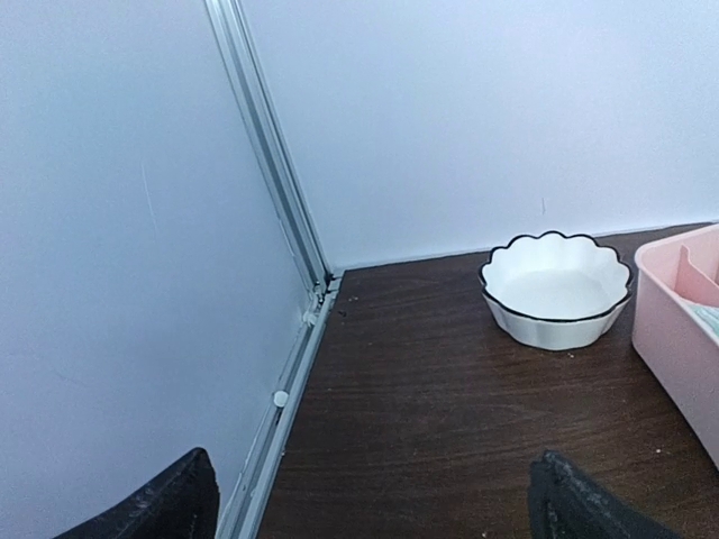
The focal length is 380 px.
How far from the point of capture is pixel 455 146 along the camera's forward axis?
1.368ft

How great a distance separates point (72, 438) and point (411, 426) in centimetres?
23.3

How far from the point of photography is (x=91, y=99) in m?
0.19

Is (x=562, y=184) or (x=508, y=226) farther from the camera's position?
(x=508, y=226)

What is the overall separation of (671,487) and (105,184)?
0.42 m

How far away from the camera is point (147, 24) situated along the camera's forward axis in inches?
9.39

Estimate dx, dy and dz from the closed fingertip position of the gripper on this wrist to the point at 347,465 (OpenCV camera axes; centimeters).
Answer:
(-1.7, 8.0, 15.9)

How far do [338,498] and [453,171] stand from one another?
0.37m

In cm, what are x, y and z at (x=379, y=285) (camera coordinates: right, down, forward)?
(1.2, 0.5, 44.4)

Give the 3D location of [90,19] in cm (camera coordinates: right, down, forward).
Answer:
(-20.5, -19.2, 17.9)

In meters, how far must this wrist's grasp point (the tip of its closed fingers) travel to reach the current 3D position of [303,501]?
0.18

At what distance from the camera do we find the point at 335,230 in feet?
1.65

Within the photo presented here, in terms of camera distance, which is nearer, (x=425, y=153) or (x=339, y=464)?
(x=339, y=464)

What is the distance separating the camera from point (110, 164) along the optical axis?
0.21 metres

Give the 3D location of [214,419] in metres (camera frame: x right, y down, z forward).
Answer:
(-0.131, 0.116, 0.287)

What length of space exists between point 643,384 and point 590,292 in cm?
11.1

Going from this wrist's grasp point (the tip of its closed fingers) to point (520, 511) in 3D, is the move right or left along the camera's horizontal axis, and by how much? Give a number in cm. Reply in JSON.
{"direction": "right", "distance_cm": 9.2}

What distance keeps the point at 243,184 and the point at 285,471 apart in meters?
0.29

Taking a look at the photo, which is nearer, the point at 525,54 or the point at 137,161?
the point at 137,161

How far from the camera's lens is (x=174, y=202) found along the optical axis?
0.923 ft

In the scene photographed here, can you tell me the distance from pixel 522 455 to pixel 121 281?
0.30 meters

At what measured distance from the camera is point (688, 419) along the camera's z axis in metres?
0.19

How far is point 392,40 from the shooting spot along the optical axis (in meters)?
0.36

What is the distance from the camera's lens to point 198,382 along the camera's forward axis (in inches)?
11.05

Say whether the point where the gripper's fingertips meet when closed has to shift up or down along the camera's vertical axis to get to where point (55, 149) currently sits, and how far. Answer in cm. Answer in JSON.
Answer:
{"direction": "up", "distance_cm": 13.4}
